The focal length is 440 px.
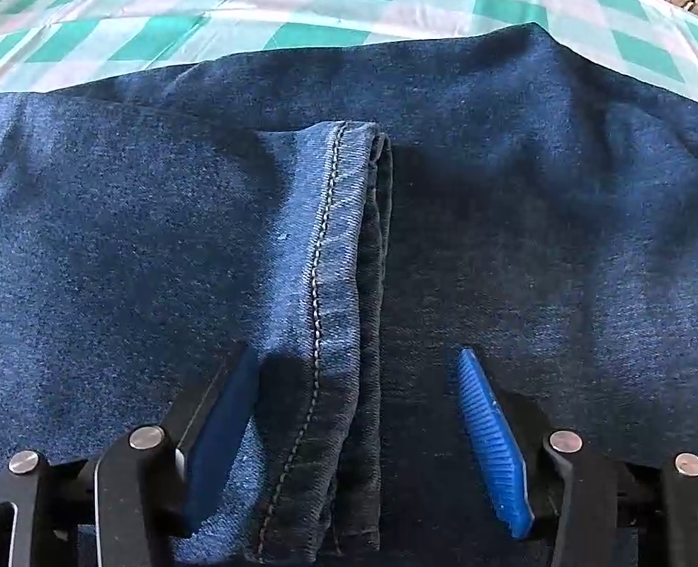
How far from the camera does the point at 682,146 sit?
158 millimetres

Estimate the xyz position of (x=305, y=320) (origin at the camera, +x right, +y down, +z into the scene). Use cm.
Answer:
(-1.2, 1.0, 12.0)

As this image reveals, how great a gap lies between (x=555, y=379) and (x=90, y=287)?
15.4 centimetres

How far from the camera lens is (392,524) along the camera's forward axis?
0.102 m

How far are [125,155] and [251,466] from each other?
0.418ft

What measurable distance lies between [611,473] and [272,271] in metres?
0.109

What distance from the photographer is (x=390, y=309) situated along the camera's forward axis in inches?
5.23

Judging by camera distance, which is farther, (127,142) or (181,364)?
(127,142)

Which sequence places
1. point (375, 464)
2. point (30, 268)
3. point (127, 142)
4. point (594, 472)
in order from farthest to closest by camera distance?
point (127, 142) → point (30, 268) → point (375, 464) → point (594, 472)

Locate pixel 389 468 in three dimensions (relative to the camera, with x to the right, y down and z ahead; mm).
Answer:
(10, 50, 110)

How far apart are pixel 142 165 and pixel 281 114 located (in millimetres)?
62

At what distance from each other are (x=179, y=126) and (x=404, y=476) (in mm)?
152

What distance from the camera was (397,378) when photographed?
123 mm

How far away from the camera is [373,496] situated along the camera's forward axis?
10.2 cm

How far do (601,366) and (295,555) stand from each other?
0.343 ft

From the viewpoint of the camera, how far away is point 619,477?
0.220 feet

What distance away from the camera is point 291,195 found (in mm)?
147

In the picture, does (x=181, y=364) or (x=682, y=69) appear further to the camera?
(x=682, y=69)

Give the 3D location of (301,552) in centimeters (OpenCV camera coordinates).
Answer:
(-1.2, 6.6, 9.2)

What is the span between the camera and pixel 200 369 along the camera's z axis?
12.3 cm

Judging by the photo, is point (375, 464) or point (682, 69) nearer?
point (375, 464)

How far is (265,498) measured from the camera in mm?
99

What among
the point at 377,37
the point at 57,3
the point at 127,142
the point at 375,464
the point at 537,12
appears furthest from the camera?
the point at 57,3
